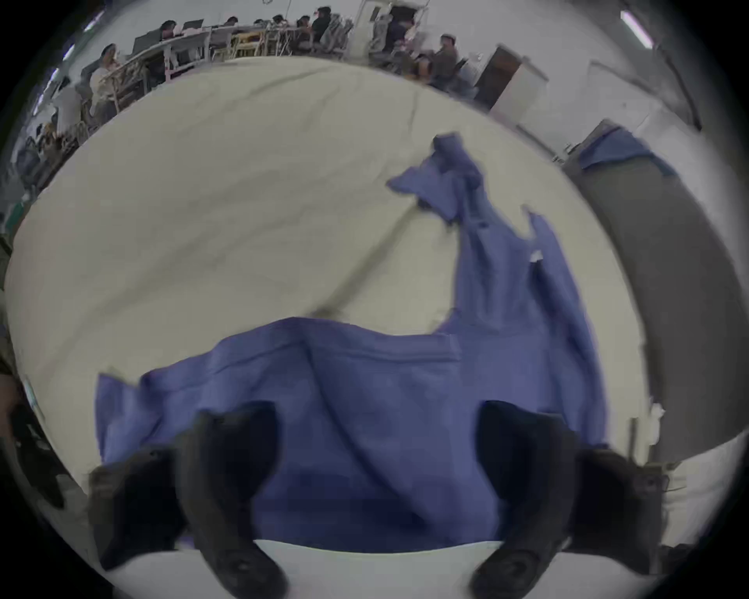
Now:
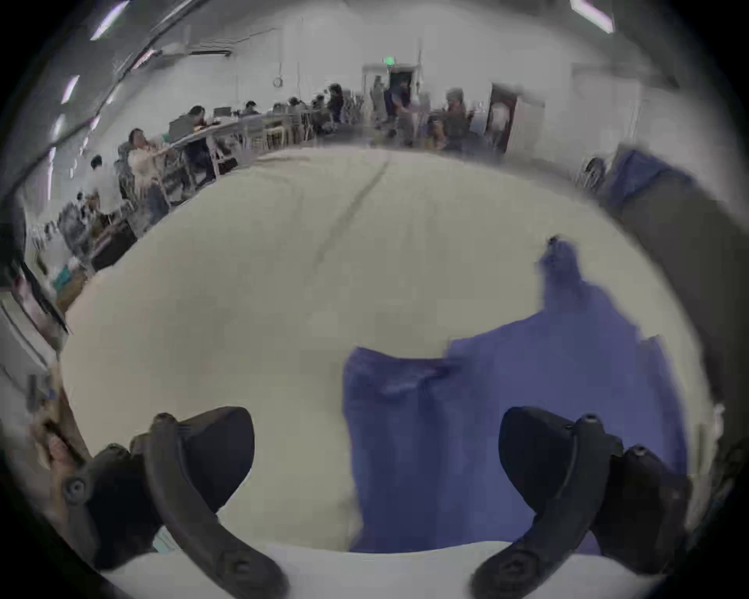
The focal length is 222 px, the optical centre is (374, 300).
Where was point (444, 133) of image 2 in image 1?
[428, 72]
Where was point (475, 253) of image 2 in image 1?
[348, 119]
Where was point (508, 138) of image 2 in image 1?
[499, 97]
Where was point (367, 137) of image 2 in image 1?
[350, 61]
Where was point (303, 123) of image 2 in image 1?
[281, 41]
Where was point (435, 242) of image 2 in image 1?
[308, 109]
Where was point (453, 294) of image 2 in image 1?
[288, 138]
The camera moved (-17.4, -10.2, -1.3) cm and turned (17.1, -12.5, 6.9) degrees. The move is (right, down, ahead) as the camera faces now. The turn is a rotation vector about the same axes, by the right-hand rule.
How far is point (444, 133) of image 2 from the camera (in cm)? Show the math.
Match in image 1: (428, 72)
Lens distortion: too large to triangulate
Depth ≈ 301.5 cm
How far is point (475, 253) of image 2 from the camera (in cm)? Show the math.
Match in image 1: (348, 119)
Lens distortion: too large to triangulate
Depth ≈ 35.1 cm
